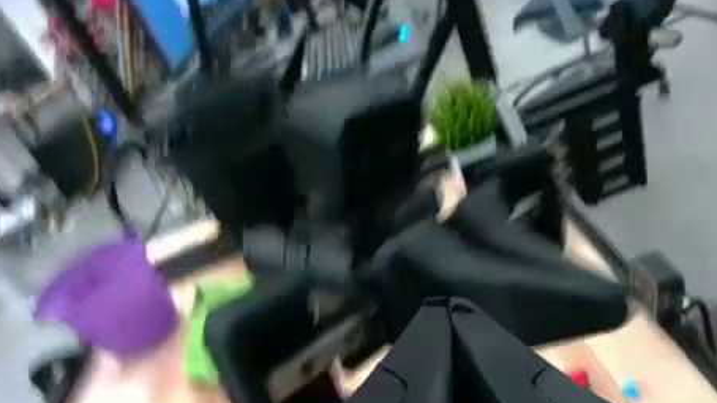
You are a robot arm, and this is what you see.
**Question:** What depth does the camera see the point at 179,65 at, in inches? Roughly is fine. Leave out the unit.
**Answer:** 43

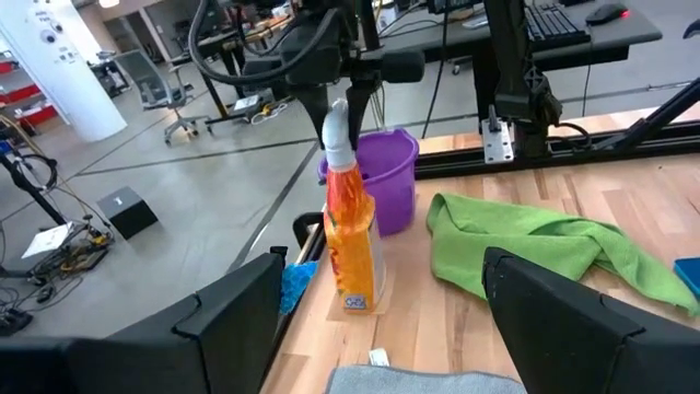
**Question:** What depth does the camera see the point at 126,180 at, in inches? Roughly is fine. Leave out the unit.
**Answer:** 144

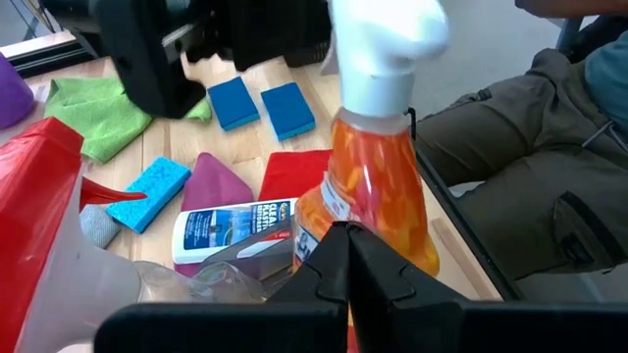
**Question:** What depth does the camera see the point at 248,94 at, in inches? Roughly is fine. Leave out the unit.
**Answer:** 21

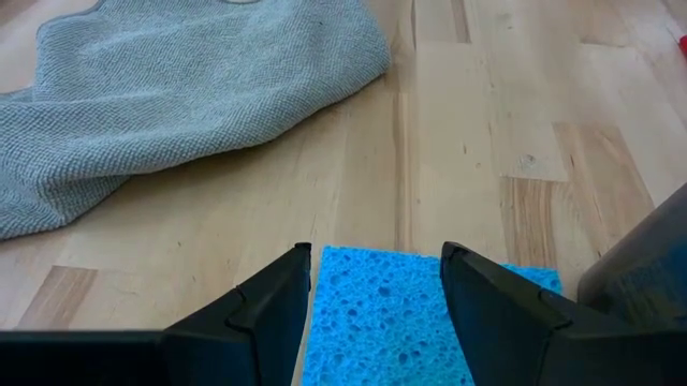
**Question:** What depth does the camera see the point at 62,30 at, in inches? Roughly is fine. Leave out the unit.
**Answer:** 9

